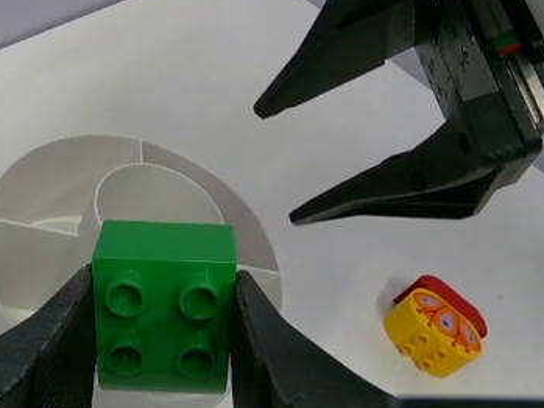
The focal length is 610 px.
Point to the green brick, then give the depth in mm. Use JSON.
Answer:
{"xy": [162, 323], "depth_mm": 133}

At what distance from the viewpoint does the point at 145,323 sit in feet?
0.44

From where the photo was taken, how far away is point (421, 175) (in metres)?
0.23

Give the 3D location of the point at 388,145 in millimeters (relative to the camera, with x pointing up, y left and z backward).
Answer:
(61, -119, -656)

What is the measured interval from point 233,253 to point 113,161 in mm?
212

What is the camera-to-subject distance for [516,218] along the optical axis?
26.93 inches

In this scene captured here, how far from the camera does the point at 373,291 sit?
1.612ft

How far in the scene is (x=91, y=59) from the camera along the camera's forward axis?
1.660 ft

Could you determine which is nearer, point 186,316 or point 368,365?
point 186,316

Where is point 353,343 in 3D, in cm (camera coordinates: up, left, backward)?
(-9.9, -5.6, -44.3)

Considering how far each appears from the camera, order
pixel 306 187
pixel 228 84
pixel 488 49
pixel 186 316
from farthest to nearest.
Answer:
pixel 228 84 → pixel 306 187 → pixel 488 49 → pixel 186 316

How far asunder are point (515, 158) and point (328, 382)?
13.0cm

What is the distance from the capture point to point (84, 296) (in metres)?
0.12

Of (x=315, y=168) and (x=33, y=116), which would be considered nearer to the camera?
(x=33, y=116)

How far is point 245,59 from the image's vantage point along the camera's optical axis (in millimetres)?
629

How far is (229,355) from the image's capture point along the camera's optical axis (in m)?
0.14

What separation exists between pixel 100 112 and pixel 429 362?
1.013 ft

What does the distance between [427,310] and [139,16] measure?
380 mm
